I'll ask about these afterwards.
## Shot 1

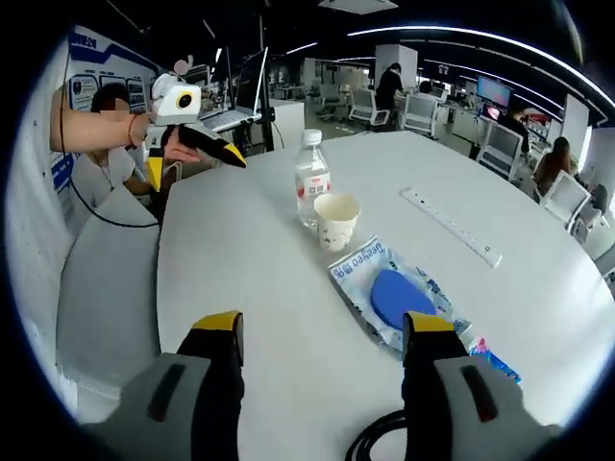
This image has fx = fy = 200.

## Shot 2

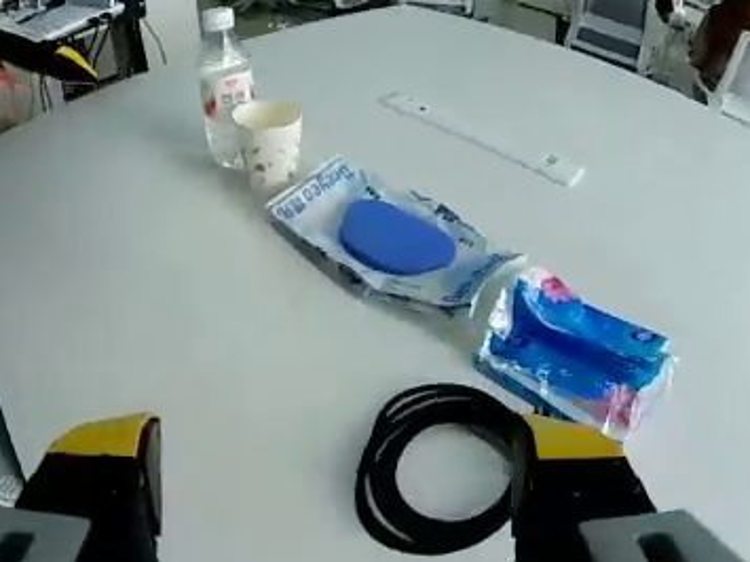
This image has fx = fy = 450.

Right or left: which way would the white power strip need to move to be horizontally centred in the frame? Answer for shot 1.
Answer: left
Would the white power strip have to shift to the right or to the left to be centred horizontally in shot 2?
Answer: left
